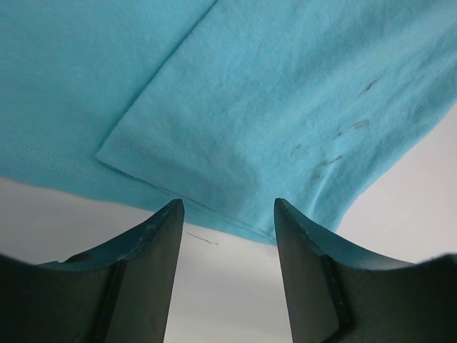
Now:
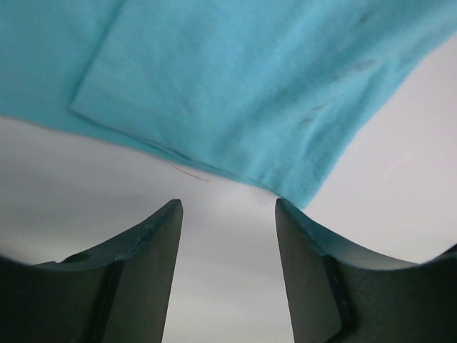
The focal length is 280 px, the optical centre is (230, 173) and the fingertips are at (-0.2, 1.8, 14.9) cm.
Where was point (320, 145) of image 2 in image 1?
[327, 202]
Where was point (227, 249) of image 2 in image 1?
[233, 302]
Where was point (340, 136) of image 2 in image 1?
[348, 195]
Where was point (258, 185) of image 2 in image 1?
[268, 240]
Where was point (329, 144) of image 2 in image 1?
[336, 202]
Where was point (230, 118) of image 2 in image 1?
[248, 172]
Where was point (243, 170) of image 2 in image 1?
[257, 220]
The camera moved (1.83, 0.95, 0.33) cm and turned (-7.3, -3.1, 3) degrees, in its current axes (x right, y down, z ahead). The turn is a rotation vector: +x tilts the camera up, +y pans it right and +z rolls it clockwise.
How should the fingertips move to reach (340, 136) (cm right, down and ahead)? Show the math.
In image 1: (348, 195)
Lens distortion: small
Without the rotation = (348, 195) rotated by (7.3, 3.1, -3) degrees = (366, 153)
Shift in x = 366 - 340 = 26 px
Pixels from centre = 366 - 230 = 136 px
Depth = (focal length * move right - pixels from centre * move ahead) / shift = (280 * 1.83 - 136 * 0.33) / 26 = (512.4 - 44.88) / 26 = 467.52 / 26 = 18.0 cm
Right of the camera = (x - centre x) * depth / focal length = (340 - 230) * 18.0 / 280 = 7.1 cm
Down from the camera = (y - centre y) * depth / focal length = (136 - 173) * 18.0 / 280 = -2.4 cm
Offset = (right, down, depth) - fingertips = (7.1, -2.4, 18.0) - (-0.2, 1.8, 14.9) = (7.3, -4.2, 3.1) cm
Between the fingers? no
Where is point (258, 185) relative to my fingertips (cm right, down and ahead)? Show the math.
In image 1: (268, 240)
Lens distortion: small
Without the rotation = (268, 240) rotated by (7.3, 3.1, -3) degrees = (285, 201)
Shift in x = 285 - 258 = 27 px
Pixels from centre = 285 - 230 = 55 px
Depth = (focal length * move right - pixels from centre * move ahead) / shift = (280 * 1.83 - 55 * 0.33) / 27 = (512.4 - 18.15) / 27 = 494.25 / 27 = 18.3 cm
Right of the camera = (x - centre x) * depth / focal length = (258 - 230) * 18.3 / 280 = 1.8 cm
Down from the camera = (y - centre y) * depth / focal length = (185 - 173) * 18.3 / 280 = 0.8 cm
Offset = (right, down, depth) - fingertips = (1.8, 0.8, 18.3) - (-0.2, 1.8, 14.9) = (2.0, -1.0, 3.4) cm
Between the fingers? no
